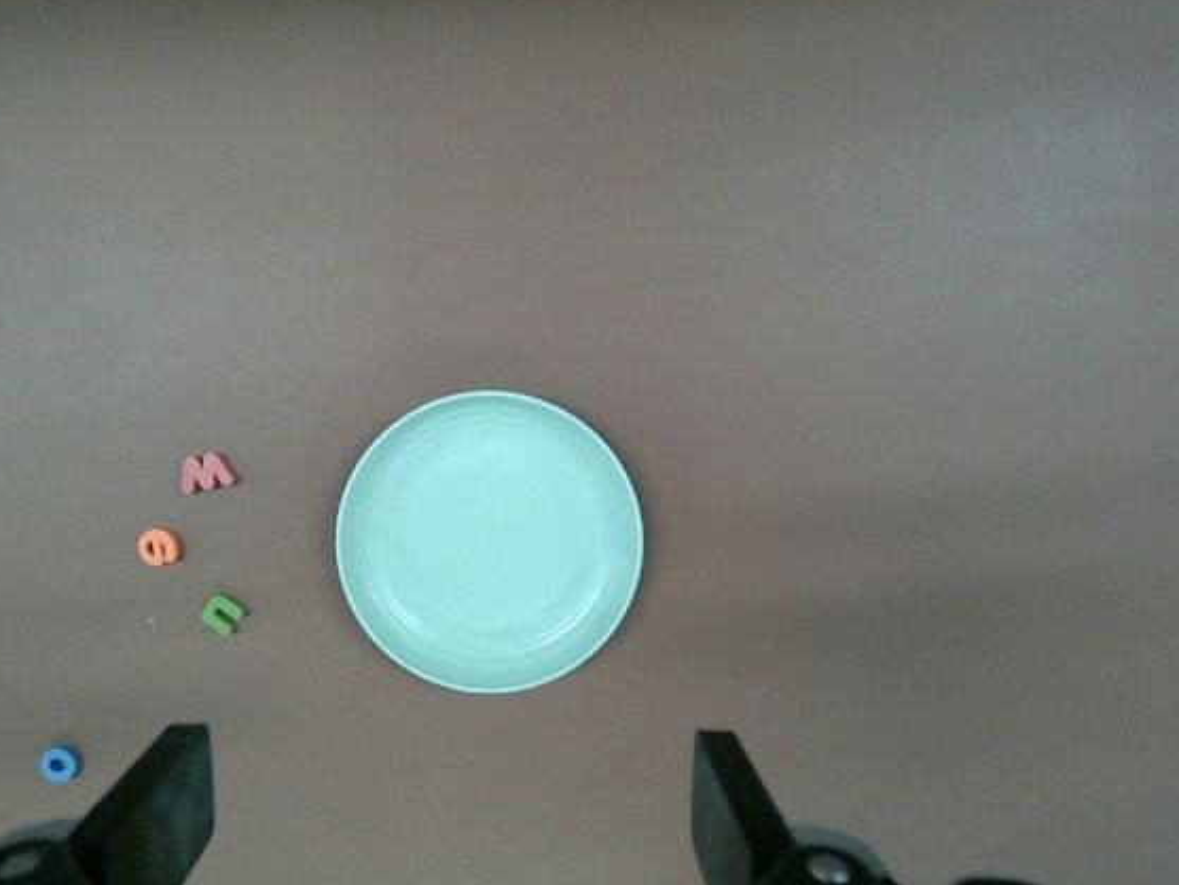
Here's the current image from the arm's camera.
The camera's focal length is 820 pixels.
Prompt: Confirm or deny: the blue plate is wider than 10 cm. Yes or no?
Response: yes

